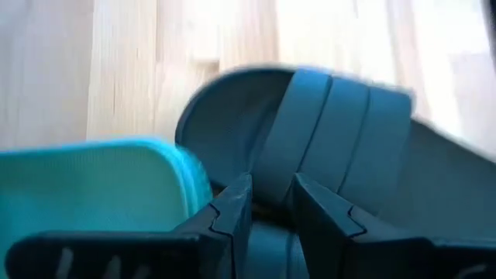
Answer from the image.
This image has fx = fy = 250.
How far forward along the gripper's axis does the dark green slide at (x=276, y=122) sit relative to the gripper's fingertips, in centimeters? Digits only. 3.2
